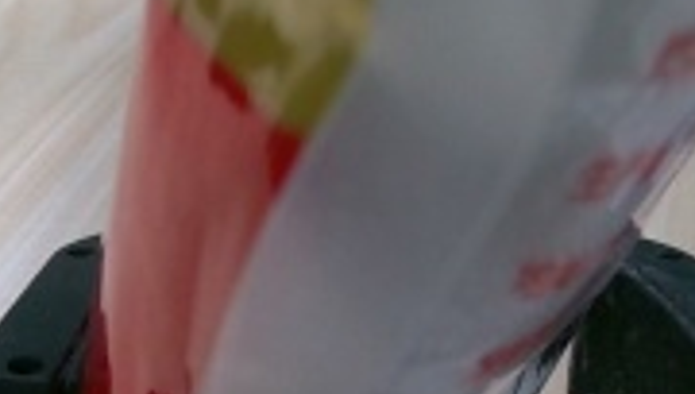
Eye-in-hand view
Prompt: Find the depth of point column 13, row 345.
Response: 79 millimetres

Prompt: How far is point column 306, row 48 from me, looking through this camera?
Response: 56 millimetres

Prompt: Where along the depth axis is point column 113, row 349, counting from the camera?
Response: 73 millimetres

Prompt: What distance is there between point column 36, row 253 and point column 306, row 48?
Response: 187 millimetres

